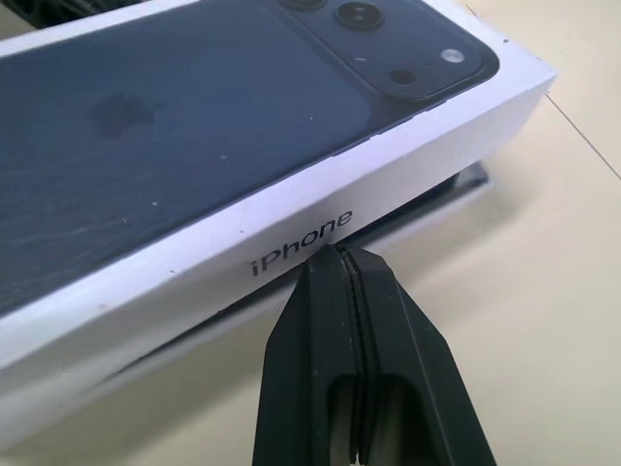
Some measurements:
<question>Depth to the surface at (169, 157), please.</question>
<answer>about 3.4 inches</answer>
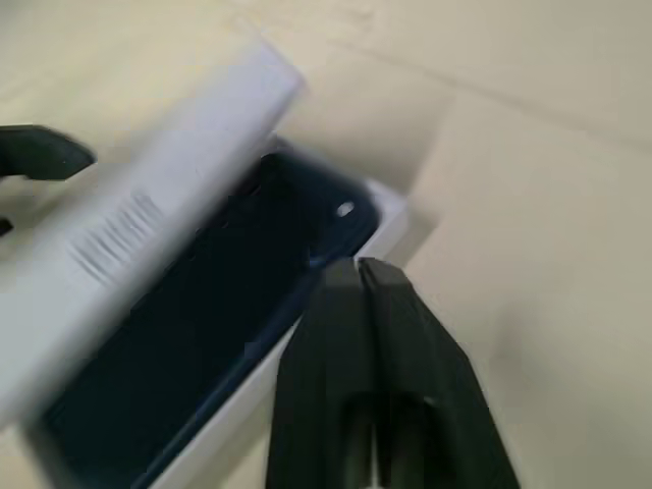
<question>Depth to the surface at (148, 473), please.</question>
<answer>about 5.2 inches</answer>
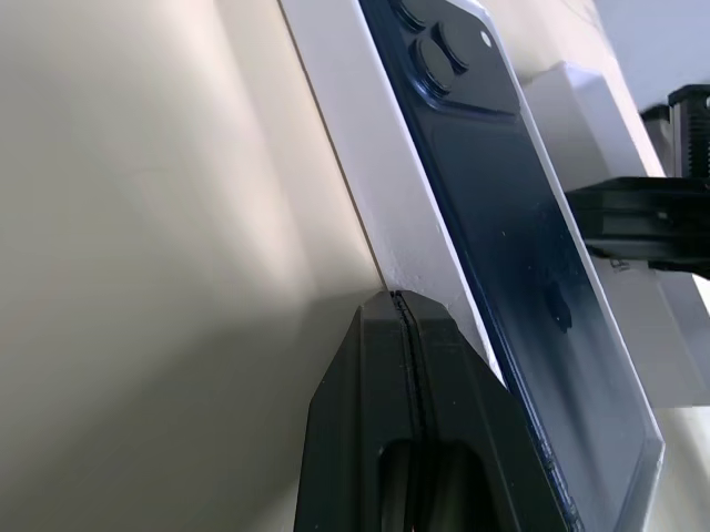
<question>Depth to the surface at (253, 120), please.</question>
<answer>about 3.8 inches</answer>
